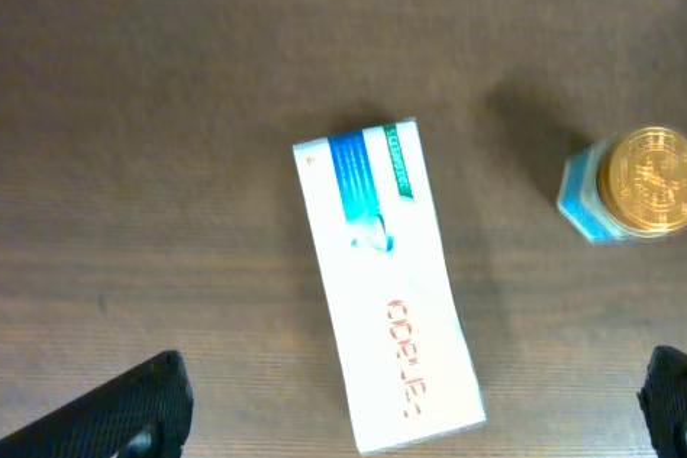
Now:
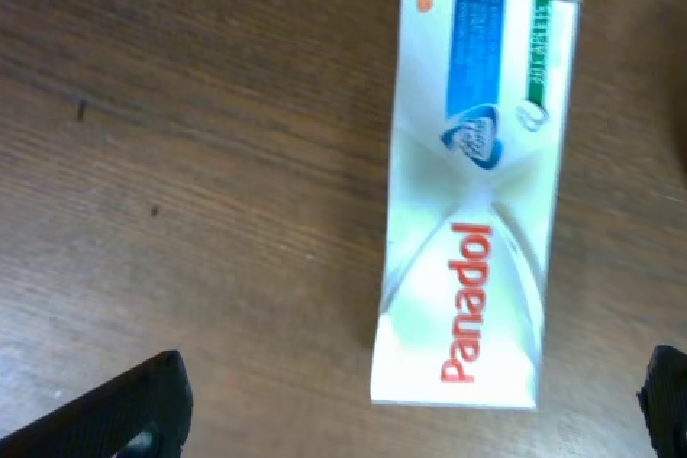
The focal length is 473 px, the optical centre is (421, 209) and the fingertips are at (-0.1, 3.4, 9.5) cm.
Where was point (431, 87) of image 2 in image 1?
[332, 210]
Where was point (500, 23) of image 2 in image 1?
[365, 152]
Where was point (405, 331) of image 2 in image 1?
[365, 388]
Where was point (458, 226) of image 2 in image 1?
[381, 300]
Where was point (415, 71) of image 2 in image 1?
[318, 204]
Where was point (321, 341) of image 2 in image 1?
[317, 420]
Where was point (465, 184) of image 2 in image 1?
[376, 267]
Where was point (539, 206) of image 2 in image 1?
[435, 266]
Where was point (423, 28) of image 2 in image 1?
[315, 174]
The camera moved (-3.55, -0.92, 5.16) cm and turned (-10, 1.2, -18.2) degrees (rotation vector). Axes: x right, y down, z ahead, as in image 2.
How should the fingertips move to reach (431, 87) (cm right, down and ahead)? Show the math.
In image 1: (332, 210)
Lens distortion: small
Corrected for the turn = (332, 210) rotated by (10, -1.2, 18.2) degrees = (337, 97)
Parallax in x = 337 - 431 = -94 px
Pixels from centre = 337 - 421 = -84 px
Depth = (focal length * move right - pixels from centre * move ahead) / parallax = (473 * (-3.55) - (-84) * 5.16) / (-94) = (-1679.15 - (-433.44)) / (-94) = -1245.71 / (-94) = 13.3 cm
Right of the camera = (x - centre x) * depth / focal length = (431 - 421) * 13.3 / 473 = 0.3 cm
Down from the camera = (y - centre y) * depth / focal length = (87 - 209) * 13.3 / 473 = -3.4 cm
From the fingertips = (right, down, depth) - fingertips = (0.3, -3.4, 13.3) - (-0.1, 3.4, 9.5) = (0.4, -6.8, 3.8) cm
If I closed now, would that point be between the fingertips? no
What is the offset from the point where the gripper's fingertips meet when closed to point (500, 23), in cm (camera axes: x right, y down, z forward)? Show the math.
In image 1: (365, 152)
Lens distortion: small
Corrected for the turn = (365, 152) rotated by (10, -1.2, 18.2) degrees = (388, 50)
Parallax in x = 388 - 500 = -112 px
Pixels from centre = 388 - 421 = -33 px
Depth = (focal length * move right - pixels from centre * move ahead) / parallax = (473 * (-3.55) - (-33) * 5.16) / (-112) = (-1679.15 - (-170.28)) / (-112) = -1508.87 / (-112) = 13.5 cm
Right of the camera = (x - centre x) * depth / focal length = (500 - 421) * 13.5 / 473 = 2.3 cm
Down from the camera = (y - centre y) * depth / focal length = (23 - 209) * 13.5 / 473 = -5.3 cm
From the fingertips = (right, down, depth) - fingertips = (2.3, -5.3, 13.5) - (-0.1, 3.4, 9.5) = (2.4, -8.7, 4.0) cm
If I closed now, would that point be between the fingertips? no
